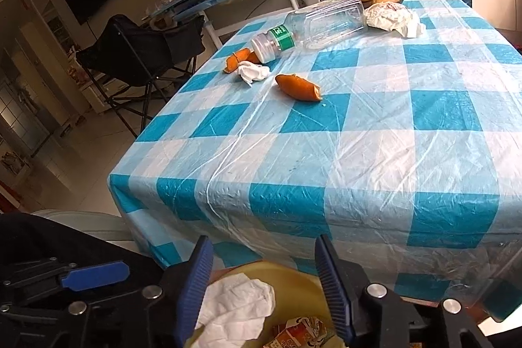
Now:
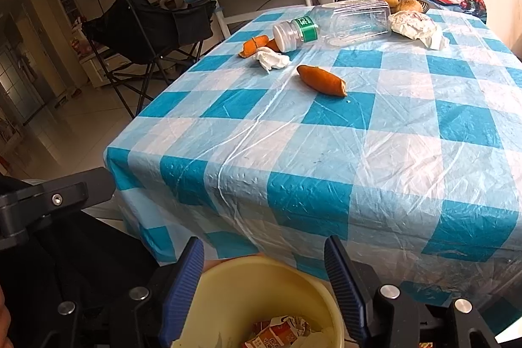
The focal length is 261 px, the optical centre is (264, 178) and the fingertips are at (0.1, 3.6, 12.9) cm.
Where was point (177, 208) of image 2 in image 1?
[179, 225]
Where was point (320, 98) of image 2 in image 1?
[298, 105]
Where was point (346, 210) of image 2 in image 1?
[322, 212]
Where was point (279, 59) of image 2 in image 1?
[258, 71]
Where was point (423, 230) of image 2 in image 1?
[400, 223]
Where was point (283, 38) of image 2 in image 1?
[261, 50]
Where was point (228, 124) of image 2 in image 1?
[214, 141]
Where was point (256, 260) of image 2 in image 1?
[260, 266]
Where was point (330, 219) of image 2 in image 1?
[310, 221]
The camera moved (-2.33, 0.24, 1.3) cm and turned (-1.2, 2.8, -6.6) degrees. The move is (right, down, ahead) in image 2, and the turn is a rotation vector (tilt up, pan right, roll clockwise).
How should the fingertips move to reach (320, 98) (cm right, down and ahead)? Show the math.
Same point in image 1: (298, 105)
Lens distortion: too large to triangulate
Estimated depth ≈ 22.8 cm
Right of the camera ≈ 5.2 cm
Down from the camera ≈ -7.3 cm
Offset = (right, down, depth) − fingertips = (5.2, -7.3, 22.8) − (0.1, 3.6, 12.9) = (5.1, -10.9, 9.9) cm
Between the fingers? no
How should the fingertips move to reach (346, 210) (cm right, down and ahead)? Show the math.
Same point in image 1: (322, 212)
Lens distortion: small
Without the rotation = (322, 212) rotated by (1.2, -2.8, 6.6) degrees = (305, 212)
Disparity in x = 305 − 346 = -41 px
Pixels from centre = 305 − 264 = 41 px
Depth = (focal length × move right − pixels from centre × move ahead) ÷ disparity = (261 × (-2.33) − 41 × 1.3) ÷ (-41) = (-608.13 − 53.3) ÷ (-41) = -661.43 ÷ (-41) = 16.1 cm
Right of the camera ≈ 5.3 cm
Down from the camera ≈ 2.1 cm
Offset = (right, down, depth) − fingertips = (5.3, 2.1, 16.1) − (0.1, 3.6, 12.9) = (5.2, -1.5, 3.2) cm
Between the fingers? no
